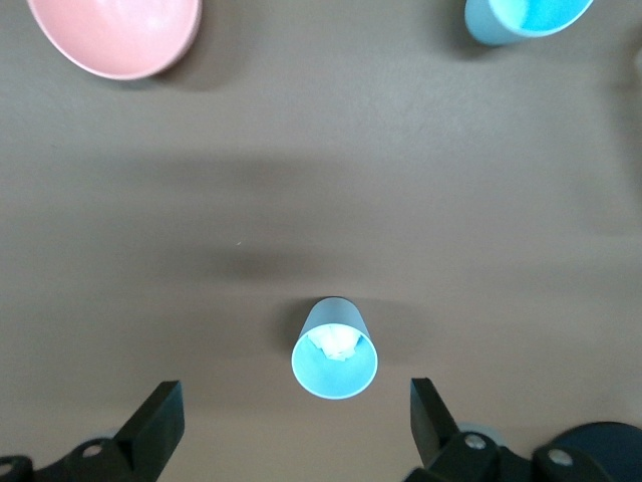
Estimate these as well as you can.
What is the current distance between the fingertips and the pink bowl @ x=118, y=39 (inches)? Answer in a sentence.

I estimate 13.3 in.

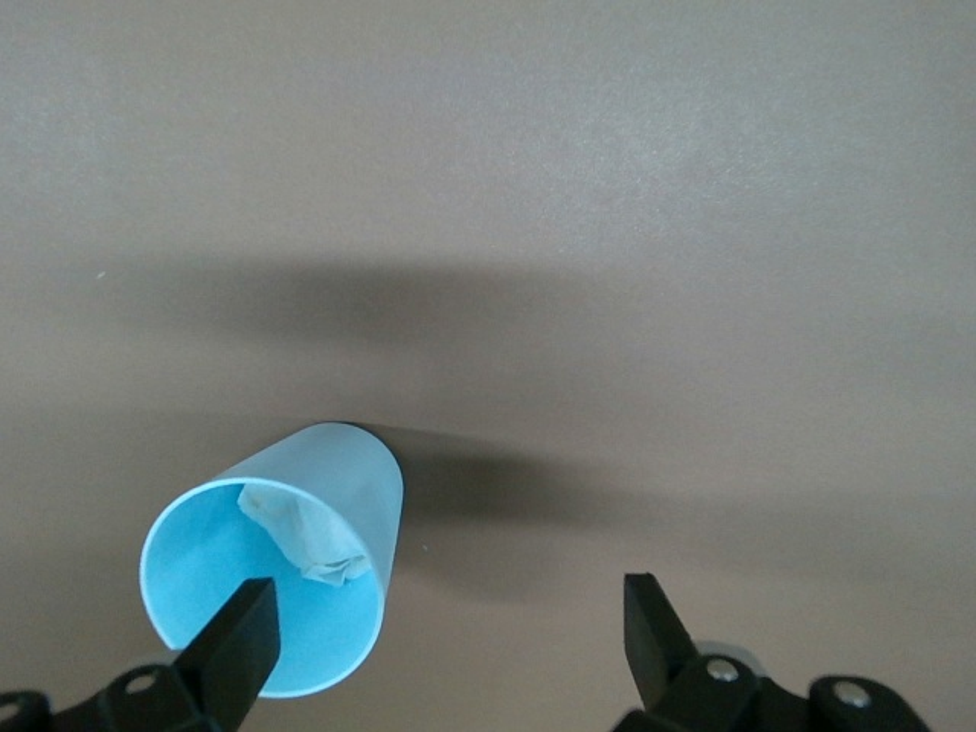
What is the current distance between the fingertips and the brighter blue cup (inches)? Answer in a sentence.

I estimate 2.5 in.

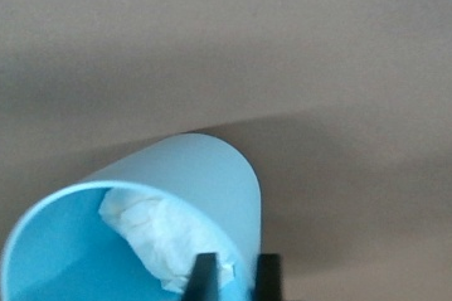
What is the current distance between the fingertips and the brighter blue cup (inches)? Answer in a sentence.

I estimate 2.4 in.

